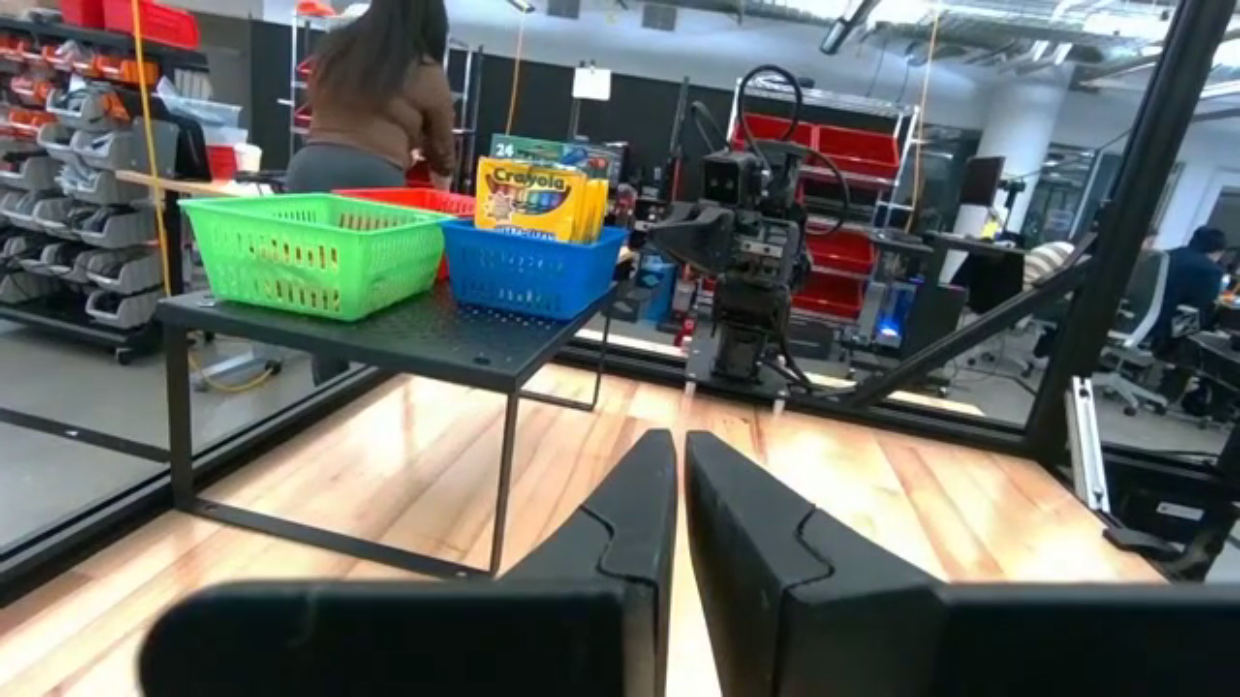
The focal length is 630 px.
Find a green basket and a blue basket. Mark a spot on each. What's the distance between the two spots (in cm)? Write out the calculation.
Green basket: pixel (324, 254), depth ~ 35.0 cm
Blue basket: pixel (518, 273), depth ~ 43.6 cm
Offset across the image ~ 9.4 cm
Depth offset = 43.6 - 35.0 = 8.6 cm
Straight-line distance = sqrt(offset across the image**2 + depth offset**2) = sqrt(9.4**2 + 8.6**2) = 12.7 cm
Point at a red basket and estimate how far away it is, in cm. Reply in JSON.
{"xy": [165, 30], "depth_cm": 232.3}
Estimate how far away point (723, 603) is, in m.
0.08
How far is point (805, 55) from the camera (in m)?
4.21
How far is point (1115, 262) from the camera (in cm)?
65.1
